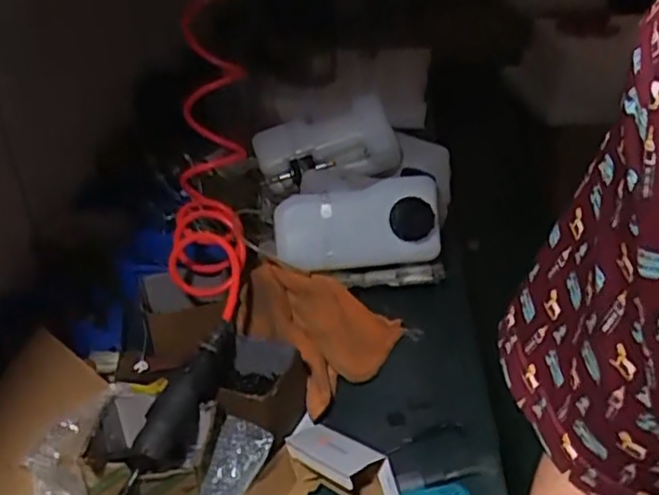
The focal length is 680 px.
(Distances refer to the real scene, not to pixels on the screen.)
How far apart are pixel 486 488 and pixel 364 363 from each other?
0.841ft

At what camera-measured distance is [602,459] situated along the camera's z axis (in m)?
0.338

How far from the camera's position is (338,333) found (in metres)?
1.005

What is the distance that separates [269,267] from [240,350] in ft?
0.532

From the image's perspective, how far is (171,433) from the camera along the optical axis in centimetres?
75.5

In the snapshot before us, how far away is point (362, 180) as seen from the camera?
4.193 feet

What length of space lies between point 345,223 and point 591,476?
2.450ft

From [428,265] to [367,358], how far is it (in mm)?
200

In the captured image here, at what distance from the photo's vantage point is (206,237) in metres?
0.965

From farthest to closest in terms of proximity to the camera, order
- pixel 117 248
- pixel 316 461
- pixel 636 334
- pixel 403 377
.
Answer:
pixel 117 248 → pixel 403 377 → pixel 316 461 → pixel 636 334

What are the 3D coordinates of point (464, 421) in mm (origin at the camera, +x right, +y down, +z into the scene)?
(179, 229, 898)

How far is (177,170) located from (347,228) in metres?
0.458

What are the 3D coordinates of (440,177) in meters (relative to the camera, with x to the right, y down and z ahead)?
(0.223, -0.141, 1.364)

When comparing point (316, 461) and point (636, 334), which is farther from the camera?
point (316, 461)

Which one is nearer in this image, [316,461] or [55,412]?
[316,461]

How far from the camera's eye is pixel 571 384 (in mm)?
350

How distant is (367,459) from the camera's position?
723 millimetres

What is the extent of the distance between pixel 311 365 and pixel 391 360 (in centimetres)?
12.9

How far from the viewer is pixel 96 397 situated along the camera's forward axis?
880 millimetres

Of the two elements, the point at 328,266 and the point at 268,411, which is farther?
the point at 328,266

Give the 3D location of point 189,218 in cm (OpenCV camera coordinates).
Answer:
(-21.1, -4.4, 102.4)

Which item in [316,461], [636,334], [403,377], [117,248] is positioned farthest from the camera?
[117,248]

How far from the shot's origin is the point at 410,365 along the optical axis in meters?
1.002
